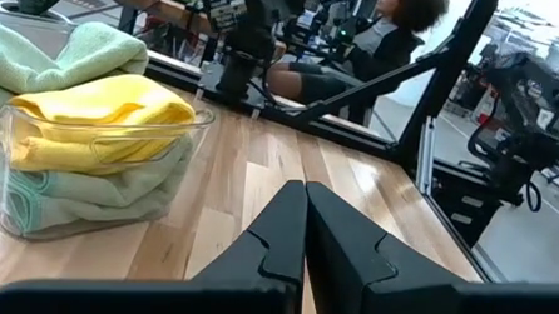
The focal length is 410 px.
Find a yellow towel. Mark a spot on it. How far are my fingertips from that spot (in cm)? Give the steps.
Where the fingertips would meet: at (311, 202), depth ≈ 11.0 cm
Yellow towel: at (85, 134), depth ≈ 30.7 cm
Ahead = object depth - fingertip depth = 30.7 - 11.0 = 19.7 cm
Right of the fingertips ≈ -15.3 cm
Down from the fingertips ≈ -1.7 cm
Straight-line distance = sqrt(ahead^2 + right^2 + down^2) = sqrt(19.7^2 + (-15.3)^2 + (-1.7)^2) = 25.0 cm
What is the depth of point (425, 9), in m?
2.040
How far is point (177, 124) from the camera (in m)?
0.342
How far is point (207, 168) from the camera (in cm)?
51.9
